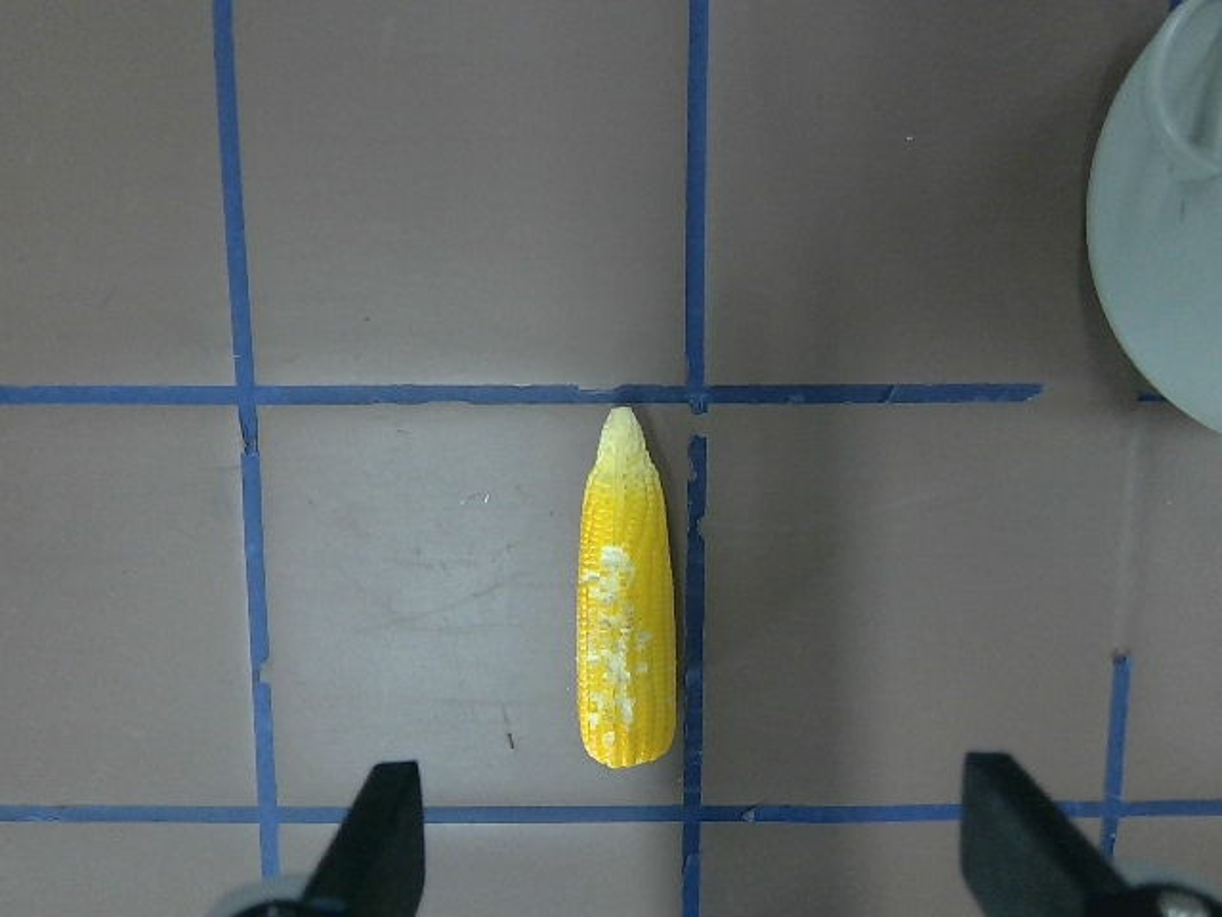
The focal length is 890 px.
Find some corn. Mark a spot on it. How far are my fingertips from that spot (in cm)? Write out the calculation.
Where the fingertips would meet: at (684, 779), depth ≈ 16.0 cm
Corn: at (625, 587), depth ≈ 44.3 cm
Forward = object depth − fingertip depth = 44.3 − 16.0 = 28.3 cm
Right of the fingertips ≈ -0.8 cm
Down from the fingertips ≈ 0.5 cm
Total distance = √(forward² + right² + down²) = √(28.3² + (-0.8)² + 0.5²) = 28.3 cm
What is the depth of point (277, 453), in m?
0.474
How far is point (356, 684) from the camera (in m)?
0.492
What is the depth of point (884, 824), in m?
0.506
